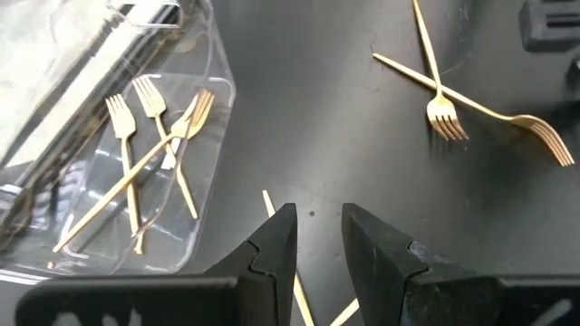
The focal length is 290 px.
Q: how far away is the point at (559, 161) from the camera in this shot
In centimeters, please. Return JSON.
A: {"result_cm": 26.9}
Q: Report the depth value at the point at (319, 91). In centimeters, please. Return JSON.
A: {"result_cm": 33.5}
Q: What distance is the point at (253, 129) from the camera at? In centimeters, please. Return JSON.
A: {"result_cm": 32.6}
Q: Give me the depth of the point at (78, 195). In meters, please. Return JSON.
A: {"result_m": 0.320}
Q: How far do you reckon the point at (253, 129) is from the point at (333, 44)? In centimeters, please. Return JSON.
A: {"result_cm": 14.7}
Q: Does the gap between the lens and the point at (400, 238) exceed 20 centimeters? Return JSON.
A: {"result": false}
